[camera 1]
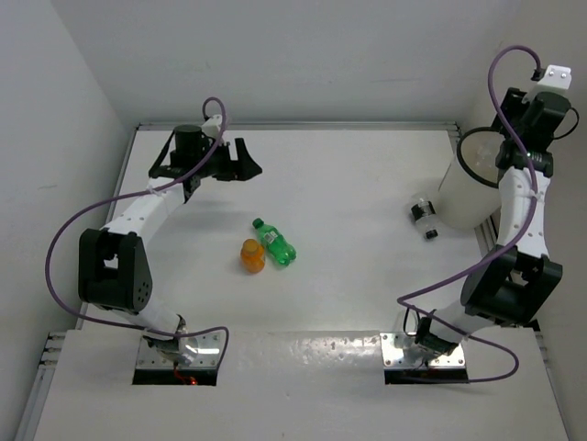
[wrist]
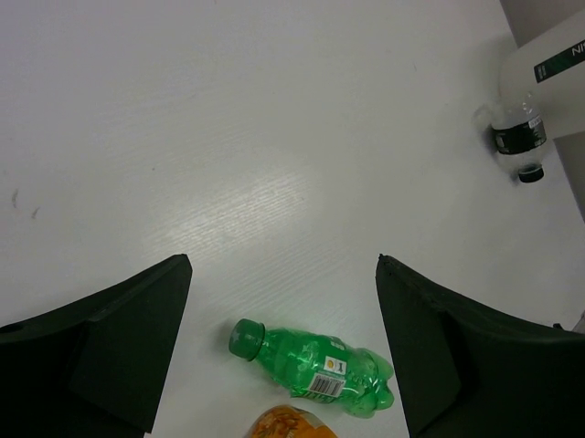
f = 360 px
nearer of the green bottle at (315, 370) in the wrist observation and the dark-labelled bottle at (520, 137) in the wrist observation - the green bottle
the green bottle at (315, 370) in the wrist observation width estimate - 0.052 m
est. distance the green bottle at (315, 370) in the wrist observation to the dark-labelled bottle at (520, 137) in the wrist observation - 0.449 m
